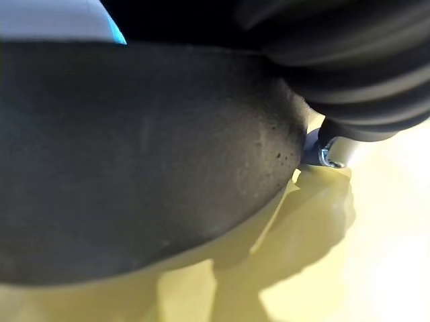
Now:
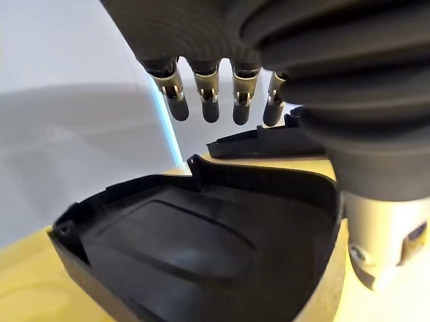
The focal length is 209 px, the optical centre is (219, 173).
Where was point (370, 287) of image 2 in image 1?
[318, 162]
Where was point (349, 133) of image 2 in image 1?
on the gripper
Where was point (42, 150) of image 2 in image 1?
out of view
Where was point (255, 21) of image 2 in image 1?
on the gripper
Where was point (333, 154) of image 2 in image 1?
on the gripper
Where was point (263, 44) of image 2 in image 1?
on the gripper
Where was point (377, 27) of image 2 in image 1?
on the gripper
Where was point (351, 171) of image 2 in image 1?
on the gripper
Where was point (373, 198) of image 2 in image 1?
on the gripper
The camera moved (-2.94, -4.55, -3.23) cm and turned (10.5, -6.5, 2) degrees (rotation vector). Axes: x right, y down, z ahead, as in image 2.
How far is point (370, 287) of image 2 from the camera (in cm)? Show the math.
In image 1: (318, 162)
Lens distortion: small
Without the rotation = (318, 162) rotated by (-10.5, 6.5, -2) degrees = (350, 197)
Shift in y = 197 - 287 = -90 px
Pixels from centre = 197 - 173 = 24 px
Depth = (focal length · move down - pixels from centre · move ahead) / shift = (209 · (-4.55) - 24 · (-3.23)) / (-90) = (-950.95 - (-77.52)) / (-90) = -873.43 / (-90) = 9.7 cm
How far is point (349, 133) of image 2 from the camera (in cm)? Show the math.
In image 1: it moves with the camera, so can't triangulate
Estimated depth ≈ 6.0 cm
